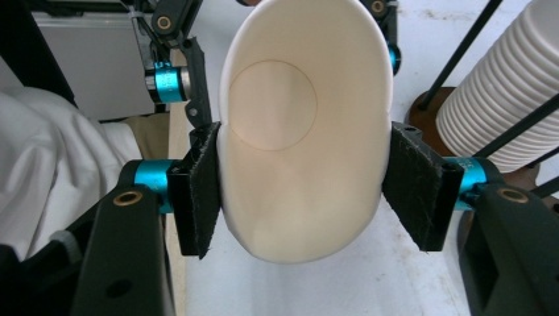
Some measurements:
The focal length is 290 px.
Estimate how far the surface at column 143, row 210 lies from the surface at column 525, row 169 in the physical scene. I need it in inches. -> 10.8 in
Need the farther of the surface at column 454, row 117 and the surface at column 360, row 299 from the camera. -> the surface at column 454, row 117
The surface at column 143, row 210 is how far from the camera in inches? -> 2.6 in
Does the surface at column 487, row 98 appear deeper in the image than the surface at column 525, row 169? Answer yes or no. -> no
Distance between the surface at column 545, row 144 and the surface at column 500, row 141 please
I need it in inches. -> 1.7 in
what depth is the surface at column 500, row 141 at
I need it in inches. -> 6.9 in
the camera and the surface at column 545, row 144 more than 20 in apart? Answer yes or no. -> no
